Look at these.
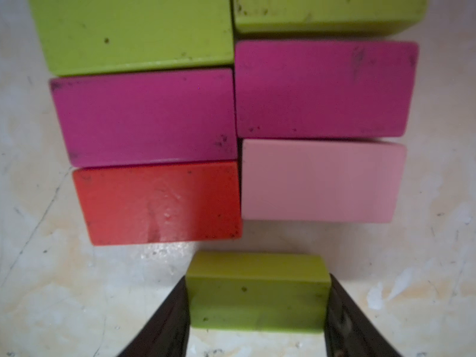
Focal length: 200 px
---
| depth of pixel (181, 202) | 7.8 centimeters |
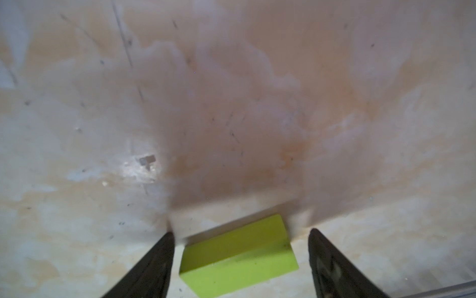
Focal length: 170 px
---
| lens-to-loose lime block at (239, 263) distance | 9.3 centimeters |
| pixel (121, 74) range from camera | 6.0 centimeters |
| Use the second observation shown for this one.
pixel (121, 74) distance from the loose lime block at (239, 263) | 9.8 centimeters |
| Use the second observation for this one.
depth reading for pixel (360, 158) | 8.9 centimeters |
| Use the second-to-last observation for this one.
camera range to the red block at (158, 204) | 7.9 centimeters |
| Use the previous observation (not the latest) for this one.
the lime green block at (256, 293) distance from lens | 8.5 centimeters |
